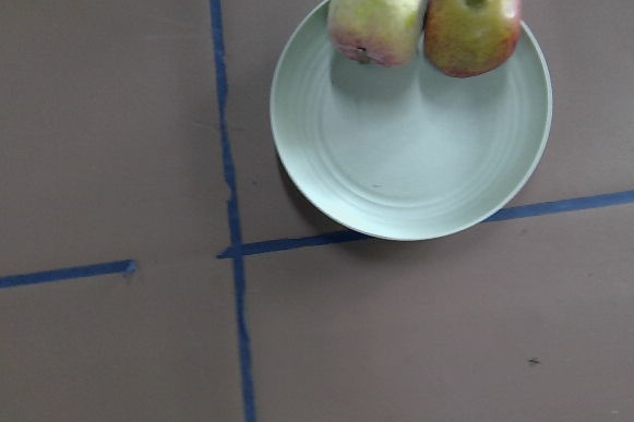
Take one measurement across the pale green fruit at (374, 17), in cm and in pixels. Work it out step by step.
True size ≈ 7.1 cm
Opposite edges: (328, 11), (421, 23)
Apparent size = √((421 − 328)² + (23 − 11)²) = 94 px
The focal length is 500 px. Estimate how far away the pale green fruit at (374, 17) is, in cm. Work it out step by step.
Depth = focal length × true size / apparent size = 500 × 7.1 / 94 = 37.8 cm
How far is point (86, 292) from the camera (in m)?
0.443
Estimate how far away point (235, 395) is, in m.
0.428
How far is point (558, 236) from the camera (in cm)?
42.6
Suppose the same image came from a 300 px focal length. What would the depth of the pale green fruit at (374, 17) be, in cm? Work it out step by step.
Depth = focal length × true size / apparent size = 300 × 7.1 / 94 = 22.7 cm
